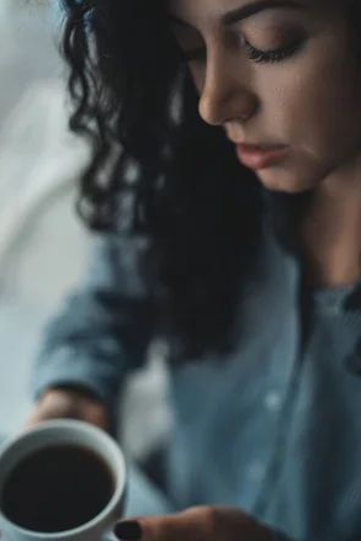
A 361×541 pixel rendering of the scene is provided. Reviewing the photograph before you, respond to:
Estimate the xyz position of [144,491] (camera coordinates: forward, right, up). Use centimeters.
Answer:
(80, -4, -25)

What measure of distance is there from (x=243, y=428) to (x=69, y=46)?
46cm

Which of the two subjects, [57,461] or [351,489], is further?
[351,489]

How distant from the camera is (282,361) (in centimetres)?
73

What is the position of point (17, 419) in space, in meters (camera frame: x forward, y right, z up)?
(0.96, -0.22, -0.20)

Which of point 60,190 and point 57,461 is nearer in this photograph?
point 57,461

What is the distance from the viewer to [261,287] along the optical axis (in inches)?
30.4

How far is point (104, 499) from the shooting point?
0.56 meters

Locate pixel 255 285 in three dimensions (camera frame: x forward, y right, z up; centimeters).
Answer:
(78, 8, -2)

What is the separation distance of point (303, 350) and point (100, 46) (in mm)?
359

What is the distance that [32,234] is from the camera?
1.17 m

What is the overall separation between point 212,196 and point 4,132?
72cm

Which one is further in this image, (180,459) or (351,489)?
(180,459)

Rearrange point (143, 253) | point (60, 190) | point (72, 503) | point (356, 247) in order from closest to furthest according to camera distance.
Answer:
point (72, 503) < point (356, 247) < point (143, 253) < point (60, 190)

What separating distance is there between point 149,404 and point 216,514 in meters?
0.44

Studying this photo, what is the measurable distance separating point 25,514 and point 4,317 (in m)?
0.60

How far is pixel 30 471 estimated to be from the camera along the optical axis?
1.93ft

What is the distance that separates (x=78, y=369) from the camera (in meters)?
0.78

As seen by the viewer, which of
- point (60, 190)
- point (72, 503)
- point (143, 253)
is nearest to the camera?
point (72, 503)

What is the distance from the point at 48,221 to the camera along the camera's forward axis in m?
1.18

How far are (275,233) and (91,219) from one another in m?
0.22

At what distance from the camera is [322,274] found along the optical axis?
0.72 meters

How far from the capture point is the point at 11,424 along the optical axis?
3.13 ft
